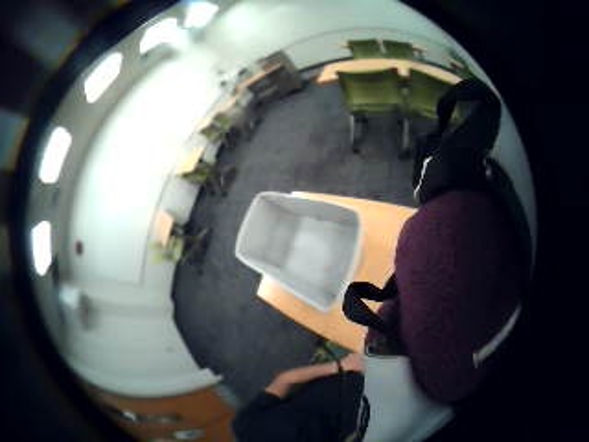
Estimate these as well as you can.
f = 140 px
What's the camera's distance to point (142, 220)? 82.6 inches
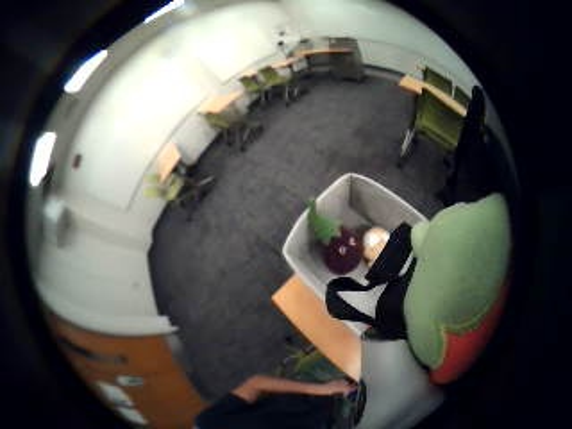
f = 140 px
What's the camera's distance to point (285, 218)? 52.7 inches
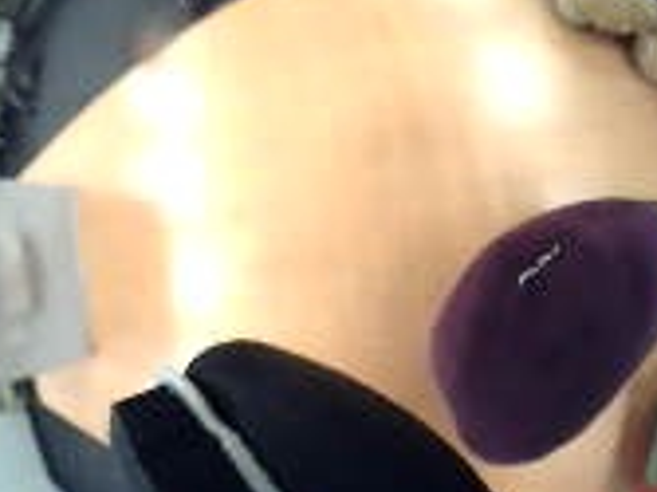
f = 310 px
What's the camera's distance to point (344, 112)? 8.0 inches
